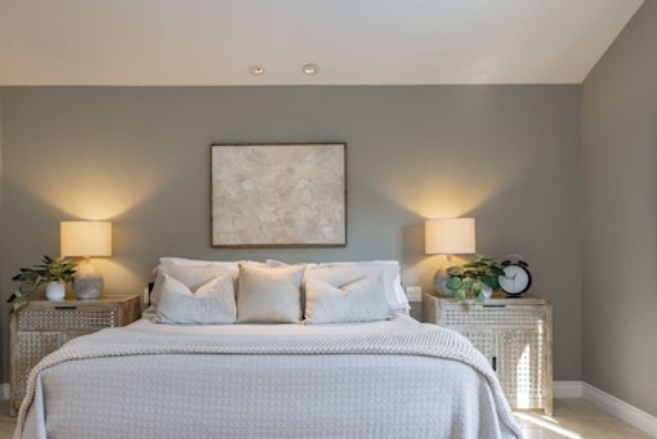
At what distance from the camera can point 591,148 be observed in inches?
154

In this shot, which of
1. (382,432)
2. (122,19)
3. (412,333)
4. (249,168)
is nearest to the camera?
(382,432)

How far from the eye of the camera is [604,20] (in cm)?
352

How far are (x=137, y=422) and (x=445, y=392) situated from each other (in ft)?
3.64

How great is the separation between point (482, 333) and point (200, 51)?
272cm

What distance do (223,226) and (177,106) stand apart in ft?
3.20

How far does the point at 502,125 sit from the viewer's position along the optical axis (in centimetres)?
402

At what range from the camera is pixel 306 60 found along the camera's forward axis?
12.0ft

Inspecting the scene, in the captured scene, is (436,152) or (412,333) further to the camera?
(436,152)

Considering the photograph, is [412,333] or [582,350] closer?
[412,333]

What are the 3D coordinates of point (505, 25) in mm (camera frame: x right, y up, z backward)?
(1130, 1245, -3482)

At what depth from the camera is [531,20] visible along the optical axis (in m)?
3.45

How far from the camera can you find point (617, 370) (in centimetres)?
352

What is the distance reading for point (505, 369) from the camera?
3.45m

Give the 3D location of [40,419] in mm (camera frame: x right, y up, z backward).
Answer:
(-1016, -706, -1647)

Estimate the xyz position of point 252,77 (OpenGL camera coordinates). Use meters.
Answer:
(-0.58, 1.05, -3.79)

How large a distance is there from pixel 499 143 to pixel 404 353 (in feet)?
8.49

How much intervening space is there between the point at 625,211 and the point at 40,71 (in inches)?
162

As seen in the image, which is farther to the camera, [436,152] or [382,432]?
[436,152]

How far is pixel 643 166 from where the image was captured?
3.31m

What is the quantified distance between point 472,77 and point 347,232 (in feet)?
4.81

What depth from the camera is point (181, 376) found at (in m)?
1.75

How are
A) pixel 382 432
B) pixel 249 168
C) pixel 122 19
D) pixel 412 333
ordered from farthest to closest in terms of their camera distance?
pixel 249 168
pixel 122 19
pixel 412 333
pixel 382 432
